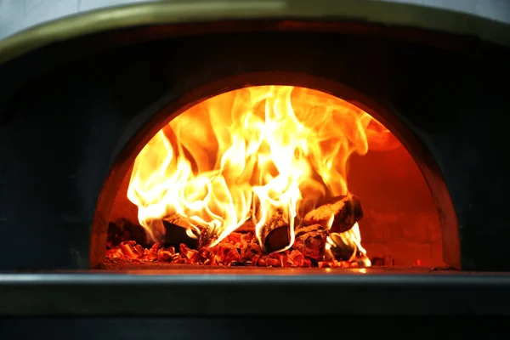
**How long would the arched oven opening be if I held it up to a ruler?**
0.51m

